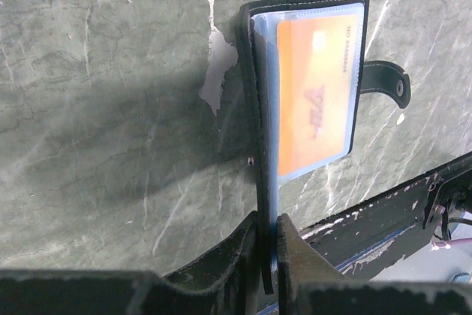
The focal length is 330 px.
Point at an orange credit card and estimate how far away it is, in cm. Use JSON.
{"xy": [317, 41], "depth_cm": 16.8}
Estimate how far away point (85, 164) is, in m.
0.134
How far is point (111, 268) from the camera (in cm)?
16.3
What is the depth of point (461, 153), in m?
0.396
